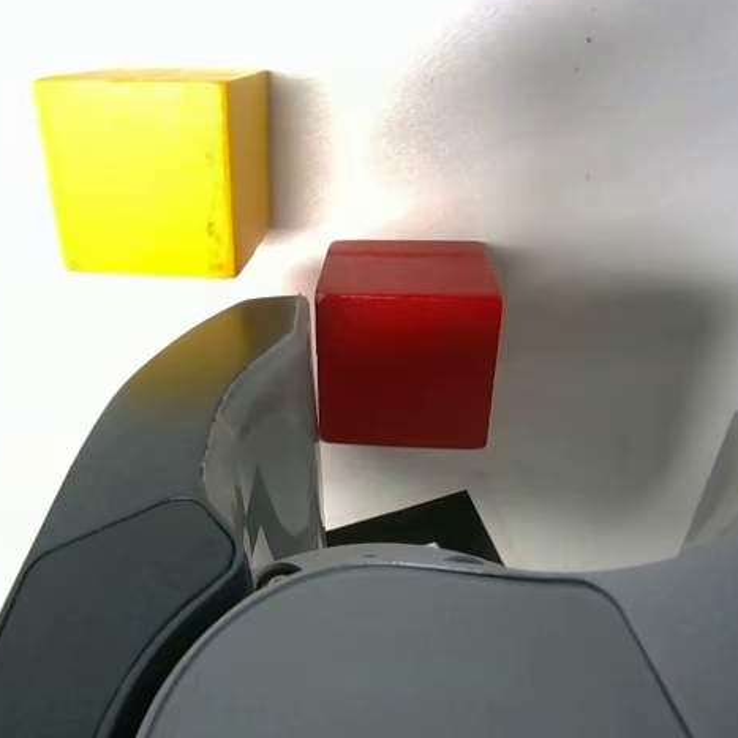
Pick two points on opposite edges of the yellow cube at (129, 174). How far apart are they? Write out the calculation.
Real size ≈ 5.2 cm
Edges: (48, 174), (269, 174)
Apparent size = 269 - 48 = 221 px
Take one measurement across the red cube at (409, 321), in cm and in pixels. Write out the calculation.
Real size ≈ 5.4 cm
Edges: (409, 240), (409, 448)
Apparent size = 448 - 240 = 208 px
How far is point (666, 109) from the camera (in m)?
0.14
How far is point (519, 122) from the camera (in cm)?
14.9
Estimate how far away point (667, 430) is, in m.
0.18
